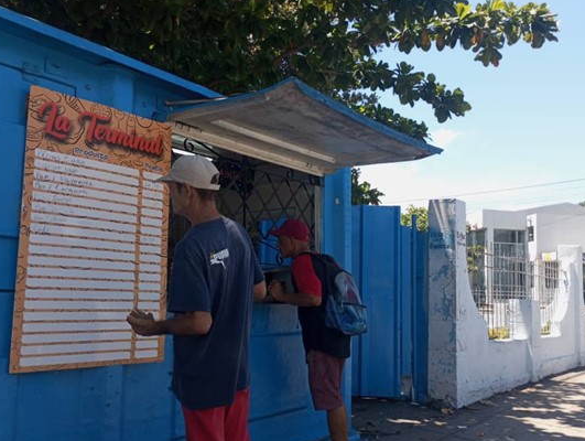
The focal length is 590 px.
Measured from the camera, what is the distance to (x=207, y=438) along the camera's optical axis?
253 centimetres

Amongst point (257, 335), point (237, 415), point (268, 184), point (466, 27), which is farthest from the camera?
point (466, 27)

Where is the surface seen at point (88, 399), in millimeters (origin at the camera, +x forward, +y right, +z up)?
(3073, -1073, -942)

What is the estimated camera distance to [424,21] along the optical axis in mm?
6256

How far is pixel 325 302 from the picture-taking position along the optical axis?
4.13 metres

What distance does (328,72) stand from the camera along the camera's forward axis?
6665 mm

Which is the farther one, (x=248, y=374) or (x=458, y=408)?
(x=458, y=408)

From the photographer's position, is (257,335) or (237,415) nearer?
(237,415)

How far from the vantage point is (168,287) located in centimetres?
369

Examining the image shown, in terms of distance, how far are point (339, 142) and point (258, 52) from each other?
227cm

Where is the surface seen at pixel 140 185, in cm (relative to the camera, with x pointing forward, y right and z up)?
(337, -87, 20)

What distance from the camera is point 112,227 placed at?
3202 millimetres

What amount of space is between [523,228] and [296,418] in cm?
3123

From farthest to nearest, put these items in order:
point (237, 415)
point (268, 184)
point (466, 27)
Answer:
point (466, 27)
point (268, 184)
point (237, 415)

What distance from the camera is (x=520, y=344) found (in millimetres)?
8173

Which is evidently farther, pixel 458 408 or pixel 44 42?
pixel 458 408

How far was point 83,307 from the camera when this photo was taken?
3034 mm

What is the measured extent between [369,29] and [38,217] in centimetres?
419

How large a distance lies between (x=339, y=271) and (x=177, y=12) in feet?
8.39

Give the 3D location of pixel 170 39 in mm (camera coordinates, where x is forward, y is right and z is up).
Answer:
(5082, -1047, 1549)

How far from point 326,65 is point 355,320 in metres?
3.00

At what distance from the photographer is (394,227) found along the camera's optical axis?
22.3 ft

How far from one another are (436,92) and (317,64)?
1.44 m
